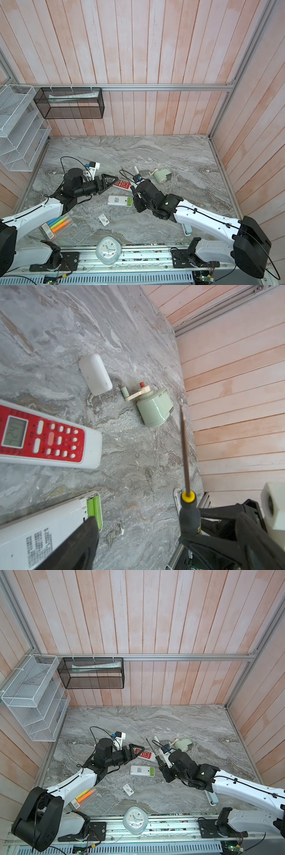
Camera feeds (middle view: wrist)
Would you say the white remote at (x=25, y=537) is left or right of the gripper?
The answer is left.
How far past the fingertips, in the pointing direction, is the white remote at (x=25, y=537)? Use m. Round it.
About 0.03 m.
